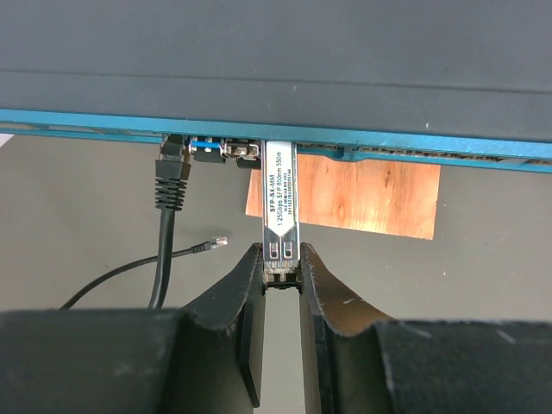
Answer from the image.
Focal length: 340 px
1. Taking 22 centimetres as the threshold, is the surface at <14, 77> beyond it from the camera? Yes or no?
no
